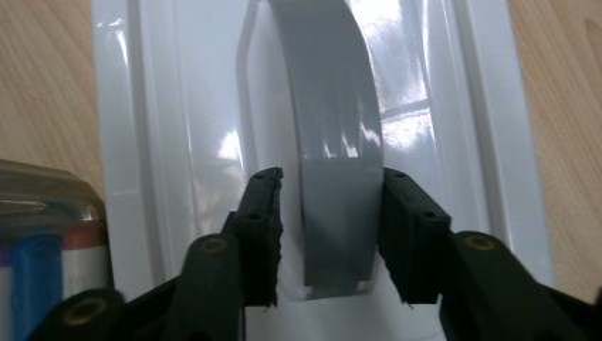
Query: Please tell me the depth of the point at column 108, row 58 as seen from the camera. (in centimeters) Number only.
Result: 12.8
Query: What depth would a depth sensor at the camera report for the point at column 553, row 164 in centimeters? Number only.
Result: 12.9
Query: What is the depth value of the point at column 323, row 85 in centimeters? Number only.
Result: 8.6
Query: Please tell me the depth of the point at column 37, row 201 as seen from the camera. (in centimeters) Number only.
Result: 13.5
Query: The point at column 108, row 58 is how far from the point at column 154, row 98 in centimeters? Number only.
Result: 2.6
